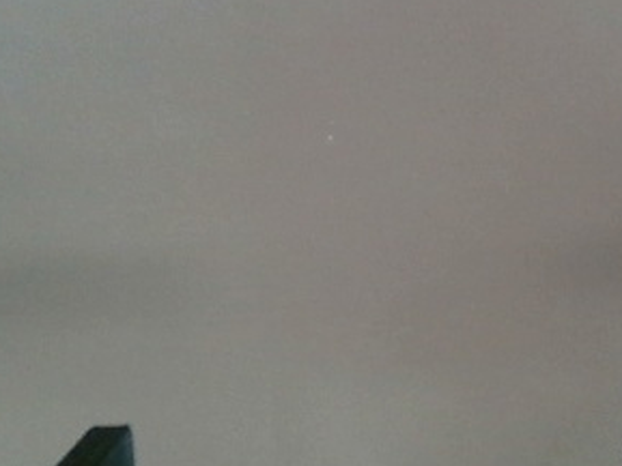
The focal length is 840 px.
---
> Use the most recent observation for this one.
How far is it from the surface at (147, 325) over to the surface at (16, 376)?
10.8 cm
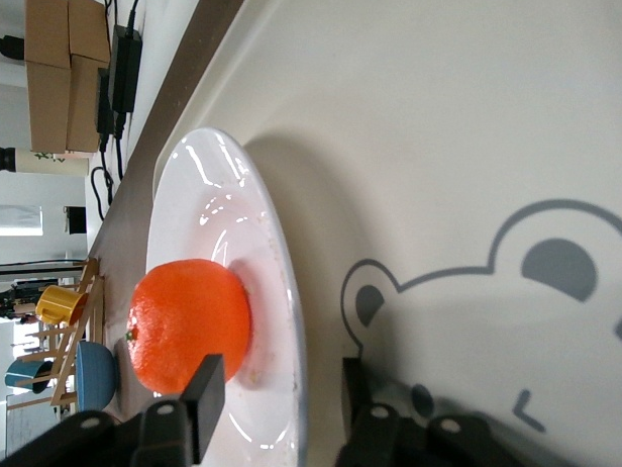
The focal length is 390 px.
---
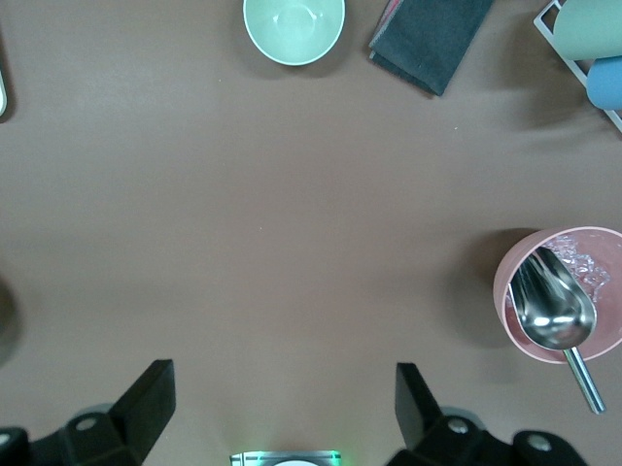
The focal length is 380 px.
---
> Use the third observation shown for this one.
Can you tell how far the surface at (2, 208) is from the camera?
54.9 cm
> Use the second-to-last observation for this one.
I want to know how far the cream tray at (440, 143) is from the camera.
12.3 cm
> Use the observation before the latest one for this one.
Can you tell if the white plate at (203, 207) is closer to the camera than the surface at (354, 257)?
no
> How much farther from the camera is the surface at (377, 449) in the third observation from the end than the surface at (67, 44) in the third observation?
14.6 cm
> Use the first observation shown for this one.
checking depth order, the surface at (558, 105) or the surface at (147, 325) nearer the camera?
the surface at (558, 105)
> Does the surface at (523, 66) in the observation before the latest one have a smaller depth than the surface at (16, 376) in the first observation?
yes
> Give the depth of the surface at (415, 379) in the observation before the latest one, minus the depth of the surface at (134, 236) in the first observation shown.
-47.8 cm
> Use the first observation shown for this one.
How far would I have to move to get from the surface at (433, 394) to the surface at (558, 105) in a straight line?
23.2 cm
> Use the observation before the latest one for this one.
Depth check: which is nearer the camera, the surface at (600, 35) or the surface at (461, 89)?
the surface at (600, 35)
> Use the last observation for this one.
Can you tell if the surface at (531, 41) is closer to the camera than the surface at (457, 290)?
yes
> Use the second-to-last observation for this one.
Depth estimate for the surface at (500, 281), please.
10.7 cm
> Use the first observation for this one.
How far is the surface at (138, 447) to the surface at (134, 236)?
16.8 cm
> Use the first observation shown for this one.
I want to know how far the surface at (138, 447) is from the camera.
66.7 cm
